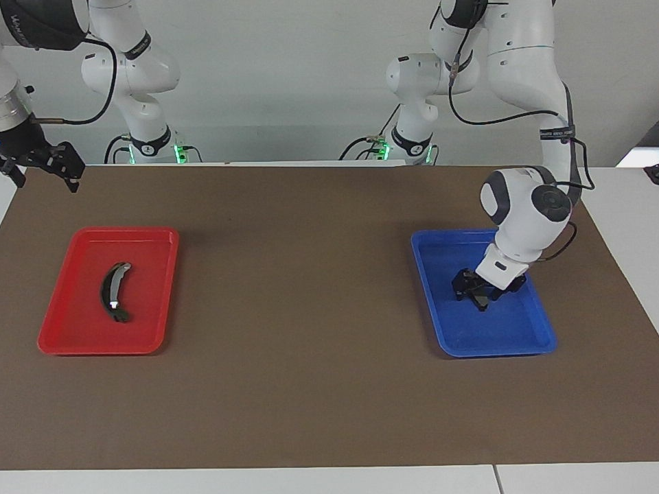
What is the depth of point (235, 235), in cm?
109.8
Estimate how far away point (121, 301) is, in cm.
96.3
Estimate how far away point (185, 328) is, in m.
0.943
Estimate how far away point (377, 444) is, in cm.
80.7
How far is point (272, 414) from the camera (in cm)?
83.9
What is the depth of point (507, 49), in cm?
74.8
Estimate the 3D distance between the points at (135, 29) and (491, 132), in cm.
164.2
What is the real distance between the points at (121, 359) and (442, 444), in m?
0.671
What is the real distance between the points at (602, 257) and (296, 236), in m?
0.787
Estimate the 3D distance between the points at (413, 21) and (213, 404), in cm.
146.5
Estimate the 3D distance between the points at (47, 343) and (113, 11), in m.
0.751
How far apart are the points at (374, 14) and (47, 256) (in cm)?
134.0
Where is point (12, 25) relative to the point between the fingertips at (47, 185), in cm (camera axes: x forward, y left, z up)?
-21.0, -7.4, 16.6
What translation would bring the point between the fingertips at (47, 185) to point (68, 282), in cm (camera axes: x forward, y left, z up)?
25.8, 9.6, -18.9
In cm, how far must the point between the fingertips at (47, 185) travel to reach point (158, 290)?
35.2
